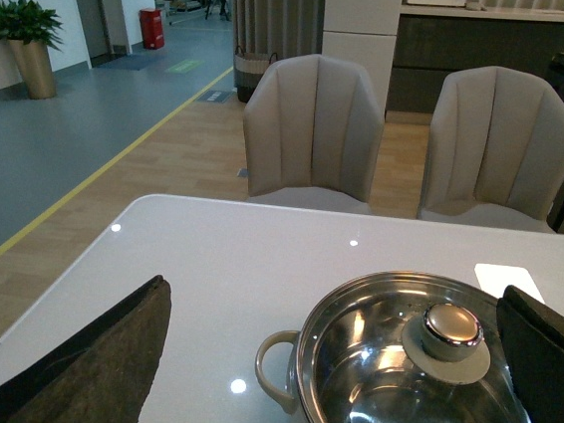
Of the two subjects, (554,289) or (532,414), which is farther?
(554,289)

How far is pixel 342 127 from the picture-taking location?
4.369 ft

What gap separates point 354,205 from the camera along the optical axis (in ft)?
4.564

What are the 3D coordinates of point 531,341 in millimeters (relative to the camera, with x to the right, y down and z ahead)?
(55, 29, 85)

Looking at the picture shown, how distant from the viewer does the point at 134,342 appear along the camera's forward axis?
0.082 metres

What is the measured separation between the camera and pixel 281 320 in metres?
0.563

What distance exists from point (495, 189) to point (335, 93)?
65.2 cm

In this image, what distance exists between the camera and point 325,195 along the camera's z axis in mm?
1463

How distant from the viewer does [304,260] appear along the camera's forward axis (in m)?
0.688

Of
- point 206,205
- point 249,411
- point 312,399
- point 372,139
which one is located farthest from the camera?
point 372,139

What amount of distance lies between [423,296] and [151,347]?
364 mm

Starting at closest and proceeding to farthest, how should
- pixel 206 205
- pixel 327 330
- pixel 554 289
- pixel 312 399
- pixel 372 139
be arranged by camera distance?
pixel 312 399 < pixel 327 330 < pixel 554 289 < pixel 206 205 < pixel 372 139

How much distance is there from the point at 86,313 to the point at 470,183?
124.5cm

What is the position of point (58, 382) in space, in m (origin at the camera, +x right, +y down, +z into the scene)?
(-0.036, 0.028, 0.065)

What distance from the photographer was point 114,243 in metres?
0.734

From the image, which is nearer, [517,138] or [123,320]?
[123,320]

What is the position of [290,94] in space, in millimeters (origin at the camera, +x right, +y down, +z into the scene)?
(29, -395, 1334)

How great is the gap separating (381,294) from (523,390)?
1.056 ft

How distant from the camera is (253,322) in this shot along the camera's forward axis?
560 mm

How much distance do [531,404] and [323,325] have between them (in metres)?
0.297

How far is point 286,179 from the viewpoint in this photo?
1.509m

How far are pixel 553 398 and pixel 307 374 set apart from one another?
0.276 m

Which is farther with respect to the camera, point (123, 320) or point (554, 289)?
point (554, 289)
